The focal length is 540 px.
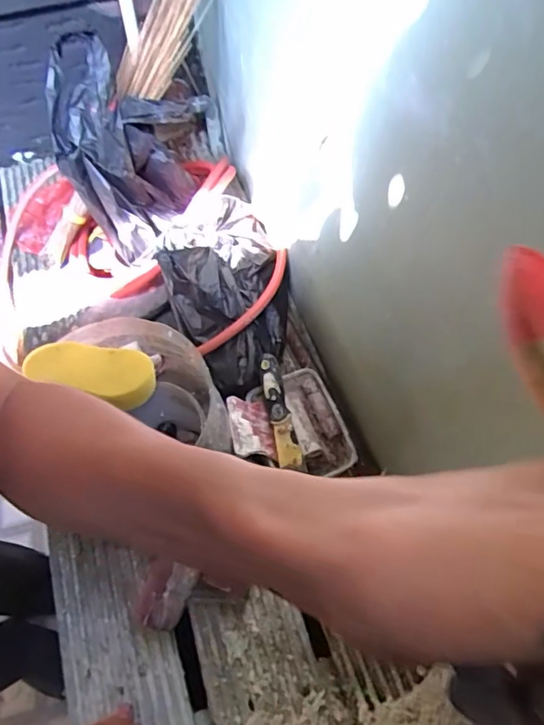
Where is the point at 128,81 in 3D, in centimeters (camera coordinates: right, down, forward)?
(-23.9, -46.7, 90.1)

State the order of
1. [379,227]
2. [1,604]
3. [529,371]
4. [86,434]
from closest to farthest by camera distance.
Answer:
[529,371] → [86,434] → [379,227] → [1,604]

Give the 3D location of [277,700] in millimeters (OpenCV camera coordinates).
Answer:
(7, 416, 659)

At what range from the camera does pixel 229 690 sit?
0.671 metres

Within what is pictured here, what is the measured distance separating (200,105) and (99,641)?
97.1 centimetres

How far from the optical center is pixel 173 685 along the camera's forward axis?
2.246 ft

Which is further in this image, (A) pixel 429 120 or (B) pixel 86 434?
(A) pixel 429 120

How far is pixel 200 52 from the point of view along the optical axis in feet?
3.341

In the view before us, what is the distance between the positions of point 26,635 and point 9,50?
120.1cm

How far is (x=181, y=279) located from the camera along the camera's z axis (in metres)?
0.811

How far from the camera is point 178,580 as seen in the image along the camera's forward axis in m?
0.642

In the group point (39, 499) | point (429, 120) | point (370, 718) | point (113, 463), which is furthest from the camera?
point (370, 718)

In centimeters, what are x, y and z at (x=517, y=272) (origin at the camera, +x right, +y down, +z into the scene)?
(6.0, -2.2, 13.1)

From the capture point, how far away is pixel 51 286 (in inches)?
41.36

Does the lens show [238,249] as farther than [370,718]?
Yes

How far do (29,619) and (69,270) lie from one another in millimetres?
784

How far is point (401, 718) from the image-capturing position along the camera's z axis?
623 mm

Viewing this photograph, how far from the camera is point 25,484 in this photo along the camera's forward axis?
28.6 cm

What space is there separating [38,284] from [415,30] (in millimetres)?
895

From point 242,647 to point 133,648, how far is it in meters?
0.143

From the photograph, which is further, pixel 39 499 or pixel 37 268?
pixel 37 268

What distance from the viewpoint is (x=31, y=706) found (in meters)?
1.165

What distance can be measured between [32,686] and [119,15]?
4.486 feet
